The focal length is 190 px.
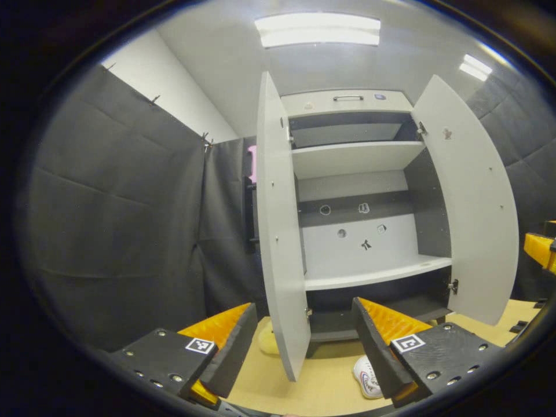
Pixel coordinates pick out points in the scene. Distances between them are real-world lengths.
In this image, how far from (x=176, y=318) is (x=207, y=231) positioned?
0.602m

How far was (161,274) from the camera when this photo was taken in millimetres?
779

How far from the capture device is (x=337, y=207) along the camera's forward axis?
703 mm

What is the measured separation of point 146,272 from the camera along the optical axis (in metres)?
0.698

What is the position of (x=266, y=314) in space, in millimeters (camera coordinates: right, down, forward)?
(-72, 578, 762)

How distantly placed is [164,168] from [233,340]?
1.168m

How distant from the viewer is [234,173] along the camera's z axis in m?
1.003

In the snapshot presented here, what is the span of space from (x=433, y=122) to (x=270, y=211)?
24.16 inches

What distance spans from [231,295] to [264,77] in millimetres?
1036

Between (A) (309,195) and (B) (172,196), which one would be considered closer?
(A) (309,195)

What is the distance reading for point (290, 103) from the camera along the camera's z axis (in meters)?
0.630

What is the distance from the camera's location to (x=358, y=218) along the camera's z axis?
0.666 metres

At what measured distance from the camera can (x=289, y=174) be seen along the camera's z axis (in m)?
0.494

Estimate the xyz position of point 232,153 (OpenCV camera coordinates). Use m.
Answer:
(-0.279, -0.375, 1.047)

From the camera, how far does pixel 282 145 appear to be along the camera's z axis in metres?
0.452

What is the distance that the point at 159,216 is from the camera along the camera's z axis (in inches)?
34.53

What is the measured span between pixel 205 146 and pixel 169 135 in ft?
0.990

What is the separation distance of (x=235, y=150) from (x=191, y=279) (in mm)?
880

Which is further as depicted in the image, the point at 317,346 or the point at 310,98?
the point at 310,98

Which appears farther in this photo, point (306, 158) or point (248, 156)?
point (248, 156)

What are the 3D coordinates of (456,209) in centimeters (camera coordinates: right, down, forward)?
(51.3, 0.2, 34.9)

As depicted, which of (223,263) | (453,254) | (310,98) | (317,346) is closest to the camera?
(453,254)

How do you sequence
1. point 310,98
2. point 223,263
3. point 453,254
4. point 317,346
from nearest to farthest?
point 453,254 → point 317,346 → point 310,98 → point 223,263
